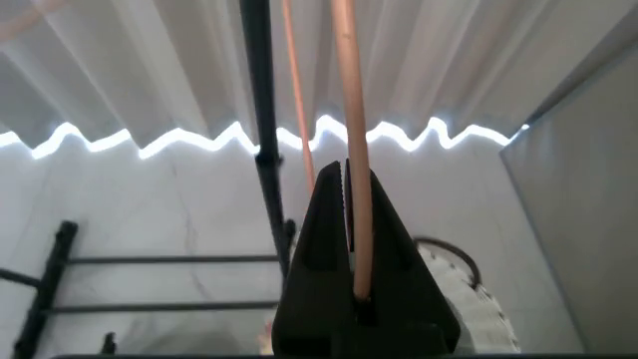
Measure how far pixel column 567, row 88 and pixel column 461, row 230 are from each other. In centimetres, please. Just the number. 57.4
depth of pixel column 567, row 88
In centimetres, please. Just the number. 101.5
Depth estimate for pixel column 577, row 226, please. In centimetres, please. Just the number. 102.0
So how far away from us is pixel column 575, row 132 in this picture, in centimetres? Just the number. 100.9
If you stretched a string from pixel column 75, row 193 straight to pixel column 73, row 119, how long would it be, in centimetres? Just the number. 25.4
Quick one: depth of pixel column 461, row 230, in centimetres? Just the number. 115.4
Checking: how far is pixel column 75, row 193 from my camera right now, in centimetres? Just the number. 108.5
